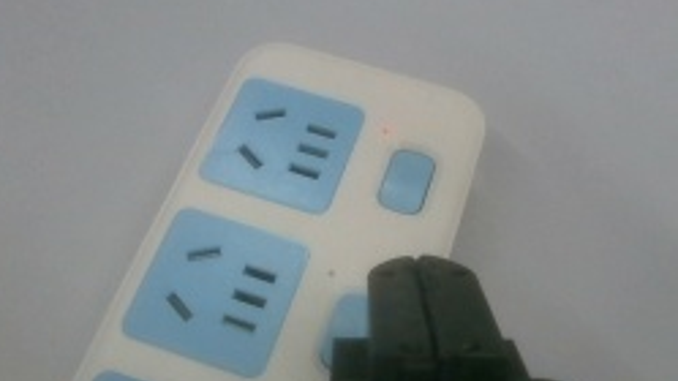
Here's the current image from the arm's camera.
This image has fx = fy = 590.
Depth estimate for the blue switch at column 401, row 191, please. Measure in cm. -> roughly 15.0 centimetres
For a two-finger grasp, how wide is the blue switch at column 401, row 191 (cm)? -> roughly 1.1 centimetres
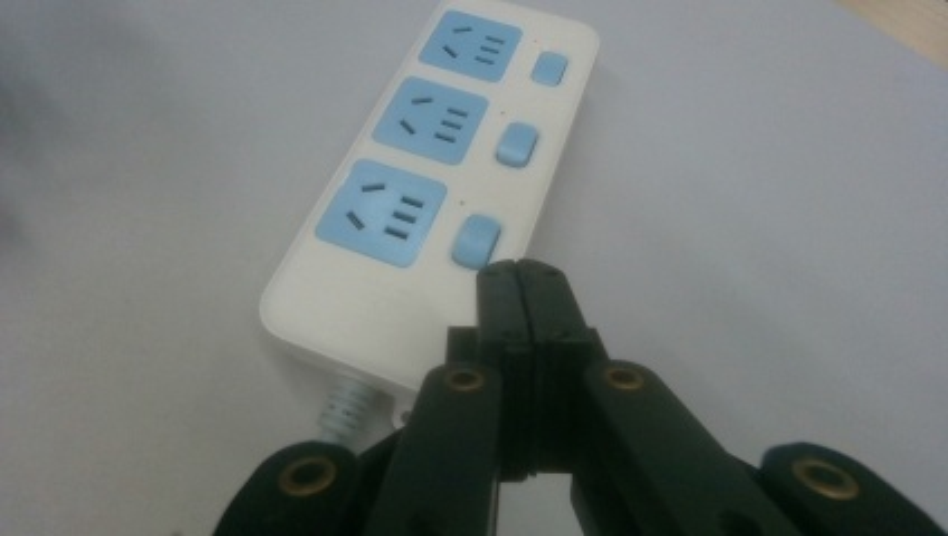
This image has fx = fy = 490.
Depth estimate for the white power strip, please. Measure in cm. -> roughly 16.0 centimetres
